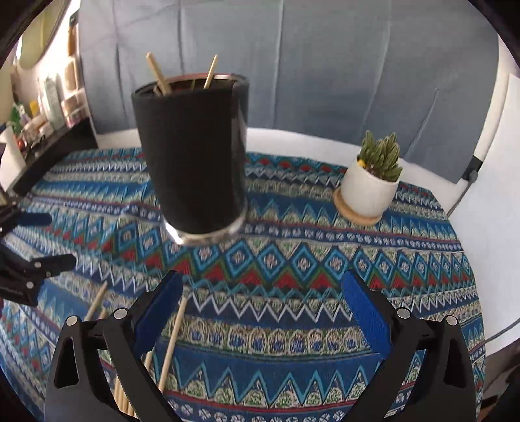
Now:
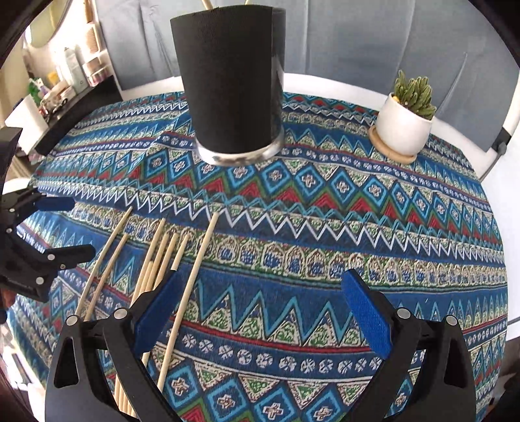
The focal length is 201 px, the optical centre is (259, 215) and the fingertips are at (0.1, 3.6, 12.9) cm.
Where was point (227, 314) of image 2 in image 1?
[202, 385]
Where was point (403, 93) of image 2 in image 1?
[369, 156]
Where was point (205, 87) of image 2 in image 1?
[169, 167]
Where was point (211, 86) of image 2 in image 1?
[174, 166]
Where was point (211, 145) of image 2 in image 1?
[177, 224]
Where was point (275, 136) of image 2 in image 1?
[238, 214]
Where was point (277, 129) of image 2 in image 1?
[241, 203]
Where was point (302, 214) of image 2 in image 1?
[263, 296]
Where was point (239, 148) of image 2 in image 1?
[203, 228]
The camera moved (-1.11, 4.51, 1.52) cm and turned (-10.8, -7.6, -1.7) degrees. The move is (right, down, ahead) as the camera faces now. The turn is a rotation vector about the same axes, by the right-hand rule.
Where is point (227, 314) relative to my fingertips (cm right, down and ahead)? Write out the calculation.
Same point in image 1: (202, 385)
Lens distortion: too large to triangulate
Estimated depth ≈ 13.4 cm
Right of the camera ≈ -2.4 cm
Down from the camera ≈ 7.3 cm
From the fingertips = (right, down, depth) − fingertips = (-2.4, 7.3, 13.4) − (0.1, 3.6, 12.9) = (-2.5, 3.7, 0.5) cm
Would the fingertips close on that exact spot? no
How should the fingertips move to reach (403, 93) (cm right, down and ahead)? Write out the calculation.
Same point in image 1: (369, 156)
Lens distortion: too large to triangulate
Estimated depth ≈ 16.7 cm
Right of the camera ≈ 18.1 cm
Down from the camera ≈ -15.5 cm
From the fingertips = (right, down, depth) − fingertips = (18.1, -15.5, 16.7) − (0.1, 3.6, 12.9) = (18.0, -19.1, 3.8) cm
Would the fingertips close on that exact spot? no
